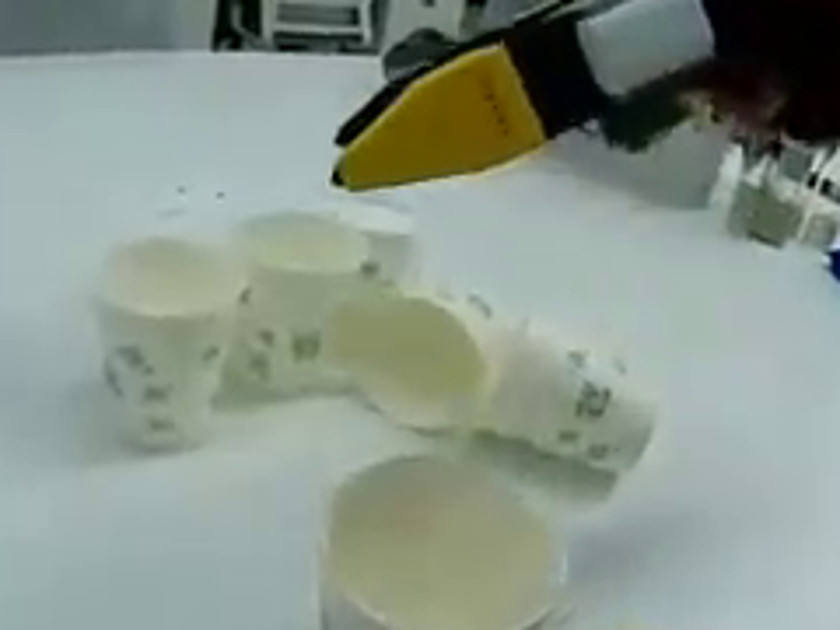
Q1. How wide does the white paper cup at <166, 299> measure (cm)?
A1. approx. 5.8 cm

